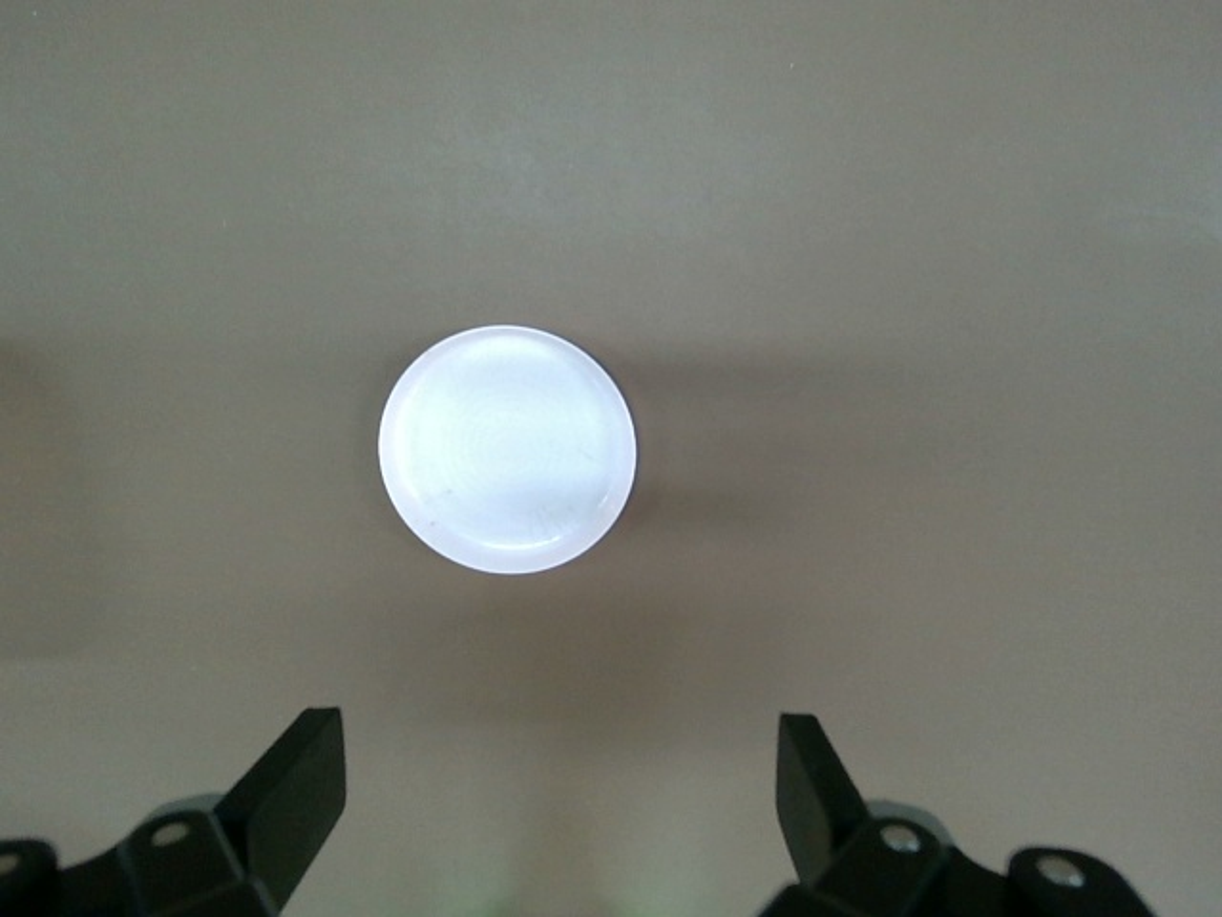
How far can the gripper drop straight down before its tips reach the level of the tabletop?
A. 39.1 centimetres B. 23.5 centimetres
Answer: A.
